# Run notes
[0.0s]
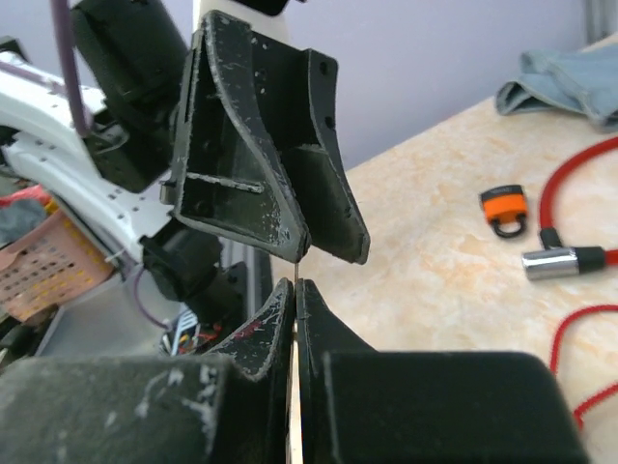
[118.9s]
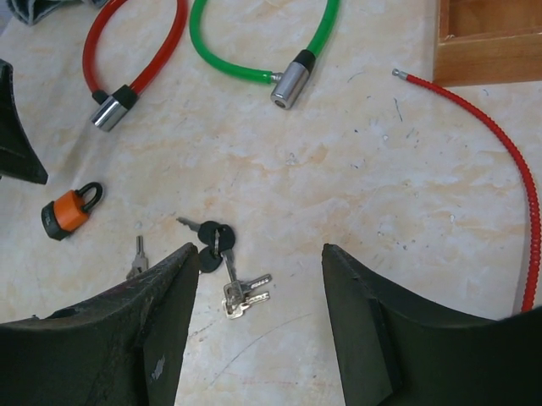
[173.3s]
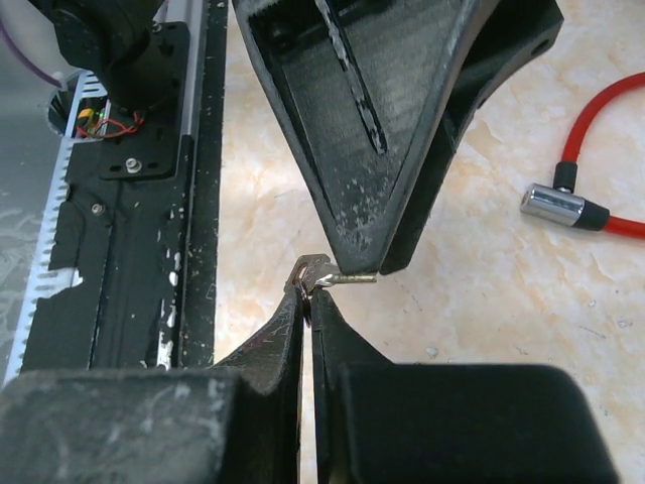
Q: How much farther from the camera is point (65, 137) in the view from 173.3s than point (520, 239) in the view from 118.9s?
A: 16.7 cm
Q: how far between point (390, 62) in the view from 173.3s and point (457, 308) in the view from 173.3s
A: 23.5 cm
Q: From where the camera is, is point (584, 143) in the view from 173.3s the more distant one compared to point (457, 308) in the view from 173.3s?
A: Yes
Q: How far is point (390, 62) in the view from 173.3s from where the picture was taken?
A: 10.8 cm
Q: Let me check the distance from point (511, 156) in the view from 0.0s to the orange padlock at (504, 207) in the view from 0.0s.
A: 14.1 cm
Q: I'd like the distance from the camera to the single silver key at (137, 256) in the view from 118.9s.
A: 32.6 cm
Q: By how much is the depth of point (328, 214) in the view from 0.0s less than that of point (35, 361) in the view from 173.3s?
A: 12.7 cm
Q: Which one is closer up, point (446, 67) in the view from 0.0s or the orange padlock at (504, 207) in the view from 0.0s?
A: The orange padlock at (504, 207) in the view from 0.0s
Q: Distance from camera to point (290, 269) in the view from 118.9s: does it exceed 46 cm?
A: No
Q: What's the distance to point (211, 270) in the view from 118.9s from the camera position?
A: 28.9 cm
